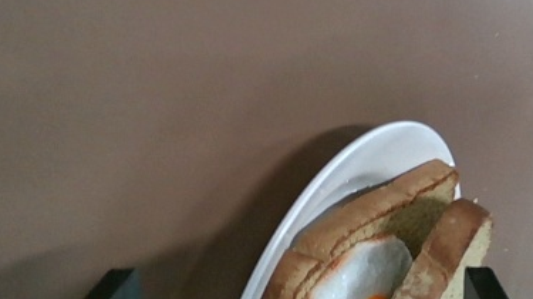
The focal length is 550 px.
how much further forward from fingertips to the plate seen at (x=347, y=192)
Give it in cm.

12.5

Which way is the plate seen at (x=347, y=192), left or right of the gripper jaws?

right

